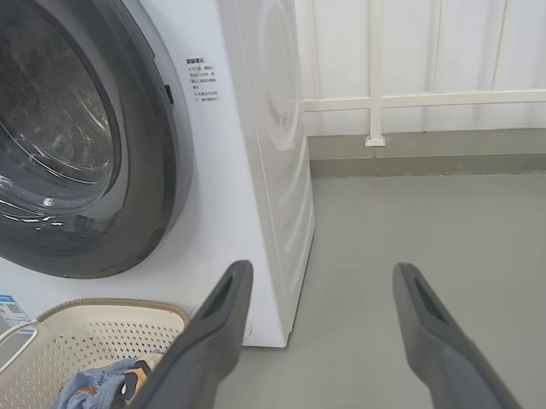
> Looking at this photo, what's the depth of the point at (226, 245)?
50.1 cm
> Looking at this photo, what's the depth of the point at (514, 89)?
101.3 cm
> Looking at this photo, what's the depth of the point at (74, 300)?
61.8 cm
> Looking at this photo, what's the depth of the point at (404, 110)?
122.2 cm
